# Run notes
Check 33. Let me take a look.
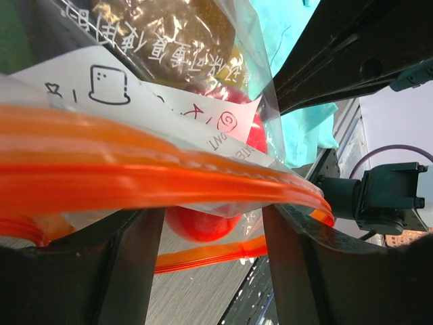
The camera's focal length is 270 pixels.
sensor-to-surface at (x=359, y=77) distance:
11 cm
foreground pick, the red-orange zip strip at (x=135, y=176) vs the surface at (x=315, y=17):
The red-orange zip strip at (x=135, y=176)
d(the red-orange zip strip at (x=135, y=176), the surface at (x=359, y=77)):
10 cm
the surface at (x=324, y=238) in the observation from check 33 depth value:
8 cm
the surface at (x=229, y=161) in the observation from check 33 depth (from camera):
10 cm
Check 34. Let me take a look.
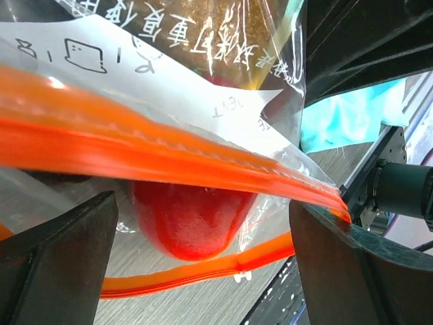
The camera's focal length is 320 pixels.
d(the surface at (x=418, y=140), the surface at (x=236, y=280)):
43 cm
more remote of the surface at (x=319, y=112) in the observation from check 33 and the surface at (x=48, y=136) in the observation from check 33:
The surface at (x=319, y=112) in the observation from check 33
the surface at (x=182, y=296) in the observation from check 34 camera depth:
23 cm
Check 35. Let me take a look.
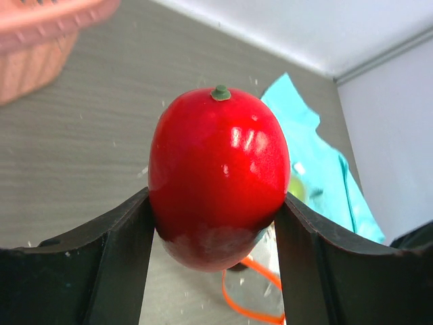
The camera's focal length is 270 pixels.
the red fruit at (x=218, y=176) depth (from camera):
9 cm
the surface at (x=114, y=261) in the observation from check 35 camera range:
9 cm
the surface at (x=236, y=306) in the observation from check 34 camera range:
27 cm
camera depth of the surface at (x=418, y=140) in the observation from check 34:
53 cm
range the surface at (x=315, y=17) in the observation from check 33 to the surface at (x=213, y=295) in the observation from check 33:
25 cm
